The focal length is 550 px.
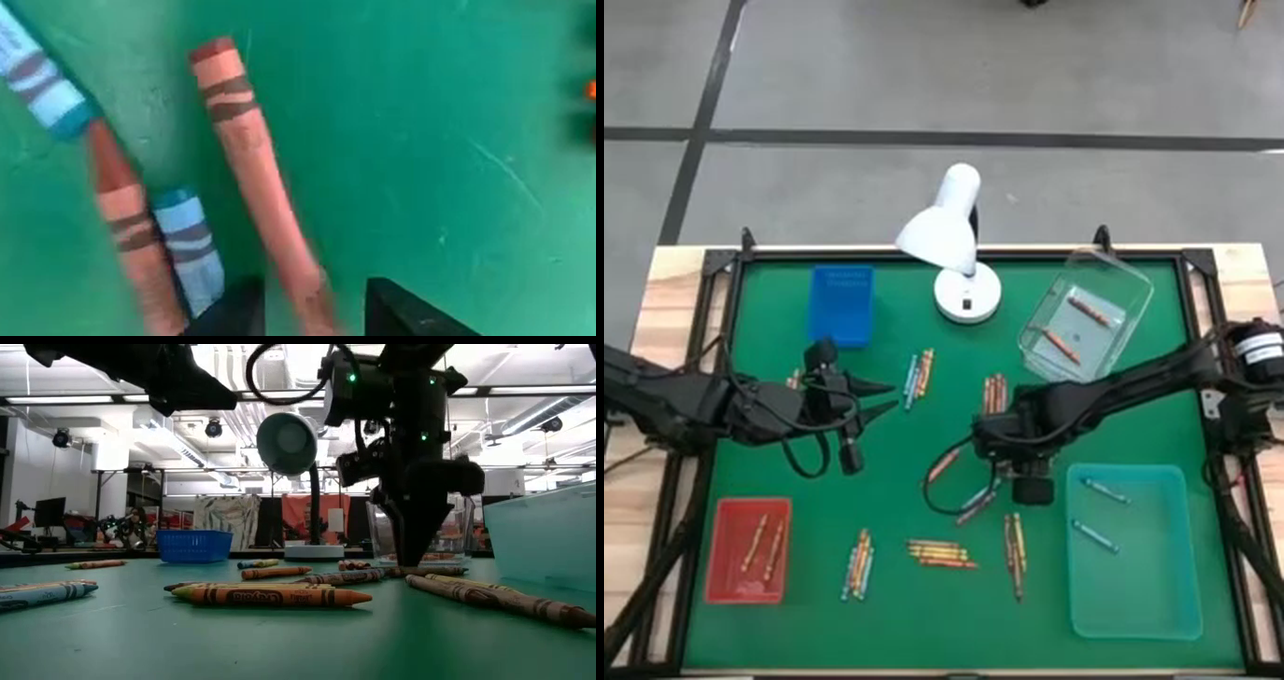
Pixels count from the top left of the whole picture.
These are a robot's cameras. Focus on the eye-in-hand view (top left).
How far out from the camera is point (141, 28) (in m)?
0.101

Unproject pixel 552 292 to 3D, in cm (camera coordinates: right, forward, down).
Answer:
(5.5, 12.0, 2.7)

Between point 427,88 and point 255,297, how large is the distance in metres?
0.052

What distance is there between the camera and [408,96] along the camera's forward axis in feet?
0.357

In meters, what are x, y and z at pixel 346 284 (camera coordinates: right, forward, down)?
(0.010, 0.114, 0.024)

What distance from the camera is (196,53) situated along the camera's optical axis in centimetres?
10.2

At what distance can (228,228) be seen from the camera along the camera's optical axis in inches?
4.29

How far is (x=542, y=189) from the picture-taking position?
0.115 metres

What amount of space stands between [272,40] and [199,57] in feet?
0.046

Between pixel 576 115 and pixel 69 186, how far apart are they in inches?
3.98

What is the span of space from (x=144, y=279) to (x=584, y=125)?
9.3 centimetres

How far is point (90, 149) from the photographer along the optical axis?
102mm

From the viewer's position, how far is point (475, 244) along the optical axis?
0.116 meters

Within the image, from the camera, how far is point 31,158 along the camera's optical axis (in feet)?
0.335
